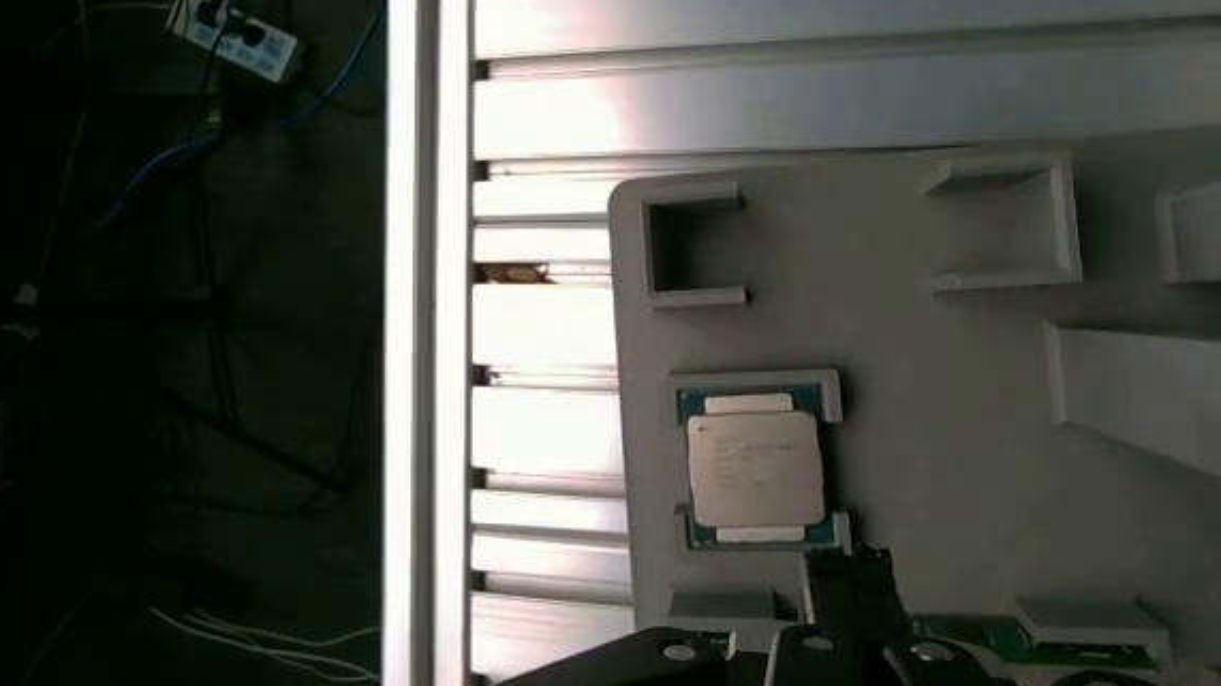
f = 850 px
The image puts the small square silver-topped cpu at 753,462 at a depth of 0.28 m.
The true width of the small square silver-topped cpu at 753,462 is 0.04 m.
